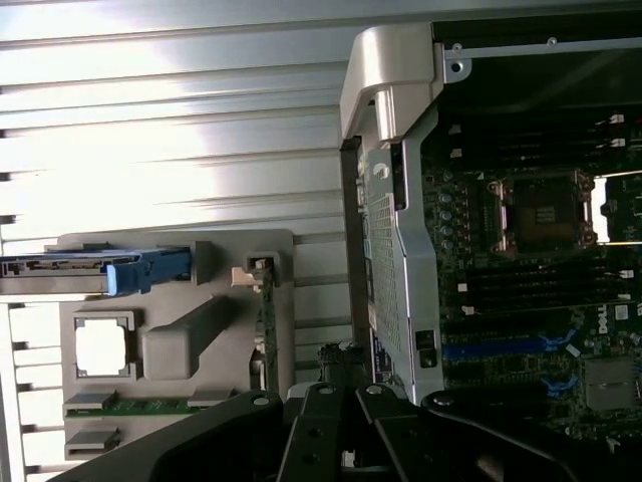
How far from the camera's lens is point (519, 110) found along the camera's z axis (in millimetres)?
345

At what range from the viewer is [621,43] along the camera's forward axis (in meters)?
0.211

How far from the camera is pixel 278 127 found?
1.203 ft

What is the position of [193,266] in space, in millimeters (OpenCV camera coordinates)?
(-105, 17, 327)

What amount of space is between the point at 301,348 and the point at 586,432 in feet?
0.904

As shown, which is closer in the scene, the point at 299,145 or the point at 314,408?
the point at 314,408

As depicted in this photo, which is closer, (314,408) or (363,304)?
(314,408)

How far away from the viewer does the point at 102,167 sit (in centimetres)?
36.7

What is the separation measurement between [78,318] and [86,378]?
0.054 meters

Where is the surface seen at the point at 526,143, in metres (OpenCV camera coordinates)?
(0.184, -0.092, 0.350)

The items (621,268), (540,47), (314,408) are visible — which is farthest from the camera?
(621,268)

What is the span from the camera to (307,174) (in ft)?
1.209

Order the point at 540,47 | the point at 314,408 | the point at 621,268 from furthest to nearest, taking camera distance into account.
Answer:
the point at 621,268
the point at 540,47
the point at 314,408

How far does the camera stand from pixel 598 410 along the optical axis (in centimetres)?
35.6

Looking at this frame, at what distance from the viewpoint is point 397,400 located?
107mm

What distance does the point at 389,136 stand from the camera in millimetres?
210

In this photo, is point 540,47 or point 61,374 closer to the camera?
point 540,47

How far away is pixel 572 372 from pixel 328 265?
0.804 feet

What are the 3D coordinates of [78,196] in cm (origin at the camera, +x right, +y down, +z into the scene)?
(-22.7, -4.7, 36.8)

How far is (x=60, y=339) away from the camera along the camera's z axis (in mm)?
364

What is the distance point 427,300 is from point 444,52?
0.420 ft

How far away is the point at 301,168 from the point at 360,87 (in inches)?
6.42

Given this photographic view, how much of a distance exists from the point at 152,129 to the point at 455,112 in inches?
10.78
